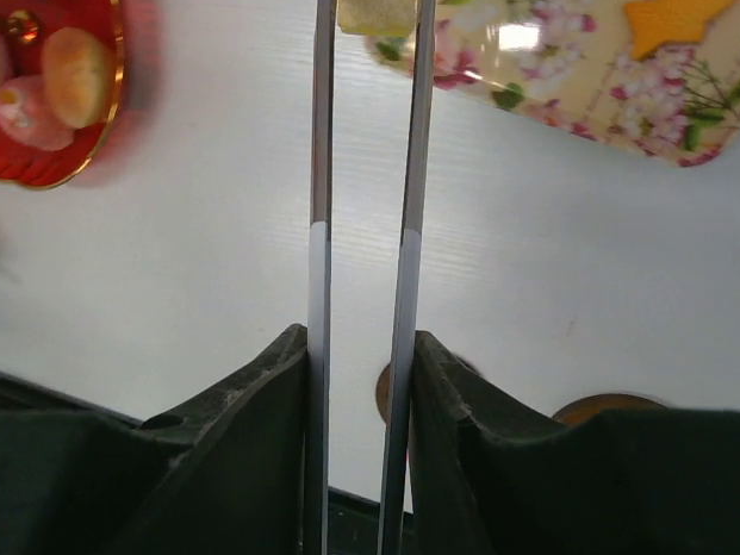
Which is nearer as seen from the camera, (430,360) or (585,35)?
(430,360)

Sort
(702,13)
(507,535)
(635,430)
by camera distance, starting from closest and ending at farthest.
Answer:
(635,430)
(507,535)
(702,13)

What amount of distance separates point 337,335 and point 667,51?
0.909 feet

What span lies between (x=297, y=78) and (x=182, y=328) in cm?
23.9

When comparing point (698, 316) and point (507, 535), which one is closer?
point (507, 535)

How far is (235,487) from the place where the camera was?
0.206 feet

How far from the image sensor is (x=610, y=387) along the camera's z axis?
0.320 meters

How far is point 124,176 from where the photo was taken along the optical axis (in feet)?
1.243

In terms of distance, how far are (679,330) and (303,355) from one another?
0.279 metres

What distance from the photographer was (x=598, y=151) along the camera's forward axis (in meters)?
0.273

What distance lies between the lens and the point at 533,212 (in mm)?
296

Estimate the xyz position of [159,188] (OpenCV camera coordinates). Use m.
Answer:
(-0.170, -0.071, 0.373)

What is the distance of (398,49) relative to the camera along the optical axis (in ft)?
0.931

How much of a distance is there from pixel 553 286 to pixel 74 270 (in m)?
0.416

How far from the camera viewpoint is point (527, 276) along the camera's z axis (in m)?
0.311

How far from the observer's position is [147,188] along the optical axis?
0.376 meters

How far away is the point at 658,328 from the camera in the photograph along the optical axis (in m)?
0.298

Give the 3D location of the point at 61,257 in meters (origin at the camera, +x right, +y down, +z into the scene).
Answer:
(-0.289, -0.018, 0.432)

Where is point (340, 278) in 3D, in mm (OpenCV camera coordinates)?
(-22, 0, 353)

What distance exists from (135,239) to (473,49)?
308 mm

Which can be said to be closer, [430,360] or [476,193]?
[430,360]

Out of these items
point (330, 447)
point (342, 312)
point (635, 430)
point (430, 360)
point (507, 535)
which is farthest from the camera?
point (330, 447)

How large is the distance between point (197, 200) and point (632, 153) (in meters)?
0.304
